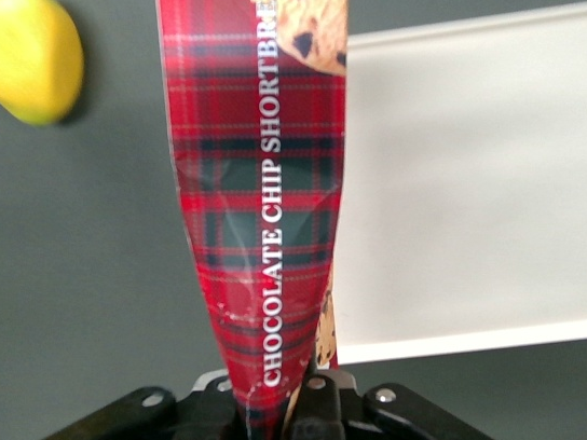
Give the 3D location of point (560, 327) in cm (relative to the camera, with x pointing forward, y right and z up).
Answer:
(35.3, 23.1, -9.3)

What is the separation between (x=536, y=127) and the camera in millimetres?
295

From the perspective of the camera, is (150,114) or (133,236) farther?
(133,236)

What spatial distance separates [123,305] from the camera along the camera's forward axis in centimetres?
36.9

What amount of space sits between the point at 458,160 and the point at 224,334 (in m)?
0.267

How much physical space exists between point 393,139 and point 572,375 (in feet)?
0.907

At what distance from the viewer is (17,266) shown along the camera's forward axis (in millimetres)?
359

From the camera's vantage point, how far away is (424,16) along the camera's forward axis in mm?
272

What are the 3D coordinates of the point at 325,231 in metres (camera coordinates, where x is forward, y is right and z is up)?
(0.088, 0.007, -0.002)

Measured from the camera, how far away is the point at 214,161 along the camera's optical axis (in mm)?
83

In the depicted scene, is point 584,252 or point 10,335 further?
point 10,335

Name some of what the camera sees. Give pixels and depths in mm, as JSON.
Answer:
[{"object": "box", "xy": [257, 162], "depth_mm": 83}, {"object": "tray", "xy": [500, 162], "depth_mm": 307}]

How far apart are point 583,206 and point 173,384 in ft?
1.240

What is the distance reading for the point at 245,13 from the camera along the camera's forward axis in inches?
3.01

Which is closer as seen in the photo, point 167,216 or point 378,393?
point 378,393

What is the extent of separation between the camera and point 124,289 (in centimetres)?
36.4

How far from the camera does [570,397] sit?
15.00 inches
